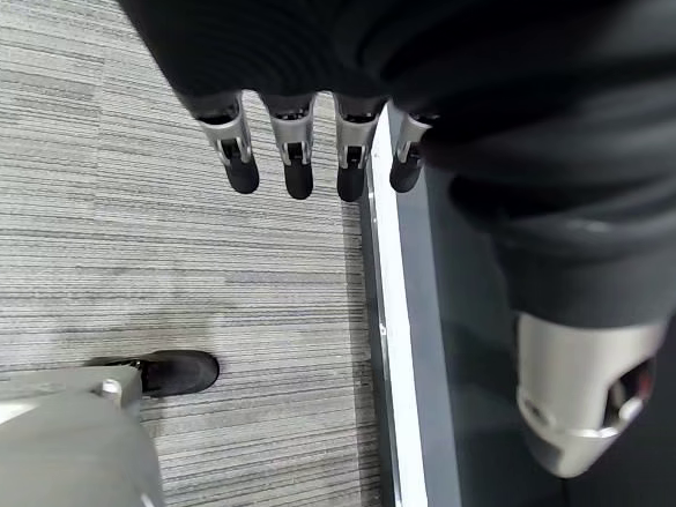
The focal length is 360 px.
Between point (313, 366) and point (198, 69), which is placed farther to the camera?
point (313, 366)

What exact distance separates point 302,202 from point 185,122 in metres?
0.250

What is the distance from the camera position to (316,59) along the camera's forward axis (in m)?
0.068

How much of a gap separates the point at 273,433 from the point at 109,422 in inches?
18.75

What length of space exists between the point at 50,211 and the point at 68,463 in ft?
1.931

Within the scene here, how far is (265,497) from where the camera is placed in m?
0.587

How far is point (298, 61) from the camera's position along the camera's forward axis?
70 millimetres

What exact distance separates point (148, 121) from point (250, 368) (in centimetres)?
46.8

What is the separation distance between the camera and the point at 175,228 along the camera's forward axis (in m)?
0.645

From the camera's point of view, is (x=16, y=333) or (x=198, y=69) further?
(x=16, y=333)

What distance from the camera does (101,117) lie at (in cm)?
63.9

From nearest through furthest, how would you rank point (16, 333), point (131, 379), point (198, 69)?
point (198, 69)
point (131, 379)
point (16, 333)

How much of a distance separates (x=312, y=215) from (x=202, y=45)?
0.677m

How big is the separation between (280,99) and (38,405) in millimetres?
250

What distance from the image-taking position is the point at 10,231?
0.561m

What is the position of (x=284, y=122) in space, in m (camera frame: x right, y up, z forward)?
(-0.021, 0.053, 0.151)

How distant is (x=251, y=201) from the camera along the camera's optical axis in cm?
70.2

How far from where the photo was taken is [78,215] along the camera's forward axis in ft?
1.964

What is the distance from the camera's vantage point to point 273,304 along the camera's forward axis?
0.672 meters

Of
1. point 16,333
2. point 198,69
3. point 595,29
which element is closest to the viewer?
point 595,29

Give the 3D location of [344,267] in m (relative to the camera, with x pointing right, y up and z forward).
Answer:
(0.015, -0.029, 0.747)

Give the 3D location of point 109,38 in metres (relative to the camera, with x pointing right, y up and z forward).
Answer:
(-0.396, 0.373, 0.666)

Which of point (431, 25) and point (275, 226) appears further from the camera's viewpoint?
point (275, 226)
